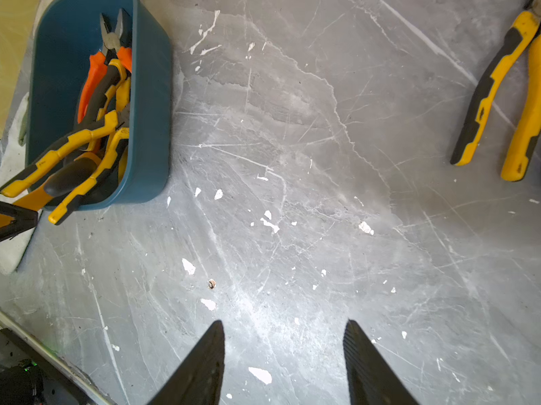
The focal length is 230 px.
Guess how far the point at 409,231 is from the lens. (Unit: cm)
20.7 centimeters

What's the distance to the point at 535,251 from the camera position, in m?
0.178 meters

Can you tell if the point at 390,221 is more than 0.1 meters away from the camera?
yes

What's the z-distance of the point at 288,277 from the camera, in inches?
9.4 inches

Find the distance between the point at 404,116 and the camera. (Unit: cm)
21.6 centimeters

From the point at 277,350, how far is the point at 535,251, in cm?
24.2 centimeters

